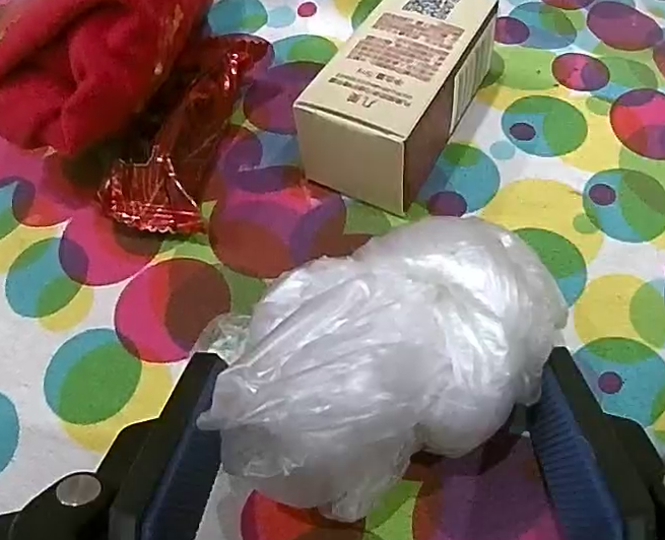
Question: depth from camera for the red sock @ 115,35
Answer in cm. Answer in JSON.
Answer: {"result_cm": 13.1}

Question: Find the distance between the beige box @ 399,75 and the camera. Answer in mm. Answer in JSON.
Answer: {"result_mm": 140}

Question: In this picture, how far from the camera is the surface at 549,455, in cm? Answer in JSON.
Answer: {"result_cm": 10.0}

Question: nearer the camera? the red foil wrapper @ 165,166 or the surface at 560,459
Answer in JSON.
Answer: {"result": "surface at 560,459"}

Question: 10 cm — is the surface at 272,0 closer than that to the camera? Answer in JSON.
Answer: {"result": false}

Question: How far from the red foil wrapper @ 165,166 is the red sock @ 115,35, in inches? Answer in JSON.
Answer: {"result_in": 1.4}

